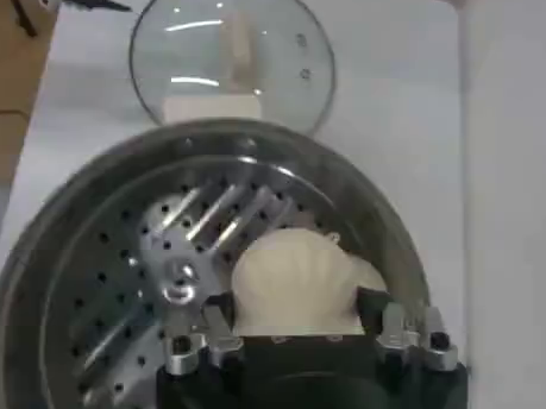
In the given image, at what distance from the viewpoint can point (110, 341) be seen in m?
0.311

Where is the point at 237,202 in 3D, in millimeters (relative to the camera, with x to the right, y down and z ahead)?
(-32, -2, 353)

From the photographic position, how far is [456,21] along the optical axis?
2.035 feet

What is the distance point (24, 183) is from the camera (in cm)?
47.3

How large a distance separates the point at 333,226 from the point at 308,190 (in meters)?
0.040

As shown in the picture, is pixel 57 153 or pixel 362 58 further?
pixel 362 58

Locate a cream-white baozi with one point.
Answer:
(294, 283)

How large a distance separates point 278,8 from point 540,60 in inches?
13.89

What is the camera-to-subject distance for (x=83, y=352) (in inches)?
12.03

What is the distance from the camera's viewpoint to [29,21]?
1.225m

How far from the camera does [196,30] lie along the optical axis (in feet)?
1.834

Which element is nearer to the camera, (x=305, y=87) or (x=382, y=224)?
(x=382, y=224)

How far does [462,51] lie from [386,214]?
1.456 feet

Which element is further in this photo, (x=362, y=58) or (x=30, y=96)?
(x=30, y=96)

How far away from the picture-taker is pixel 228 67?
0.503 m

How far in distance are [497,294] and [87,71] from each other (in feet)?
1.982

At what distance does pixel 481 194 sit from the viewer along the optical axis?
0.523 metres

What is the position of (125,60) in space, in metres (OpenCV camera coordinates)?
(-0.202, -0.198, 0.534)
